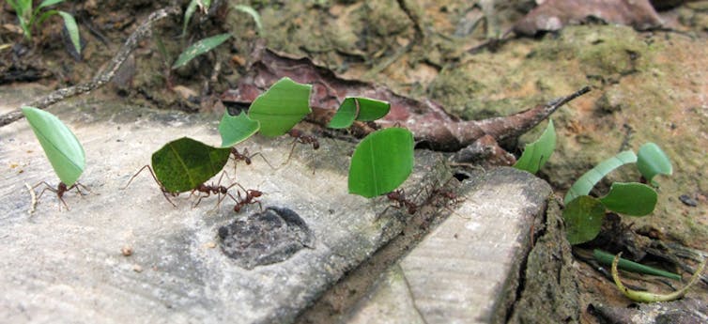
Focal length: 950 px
Quick one: is the ant carrying leaf seen at <184, 165> under 1 inch wide?
[A] Yes
[B] No
[A]
Longest side of the ant carrying leaf seen at <184, 165> — how long?
[A] 4 inches
[B] 3 inches
[C] 1 inch
[D] 2 inches
[C]
I'd like to know the distance between the large green leaf seen at <57, 144> and the ant carrying leaf seen at <184, 165>. I need it in inches.
1 inch
Can you tell how far the ant seen at <61, 190> is from the camera?
[A] 8 inches
[B] 4 inches
[C] 29 inches
[D] 15 inches
[A]
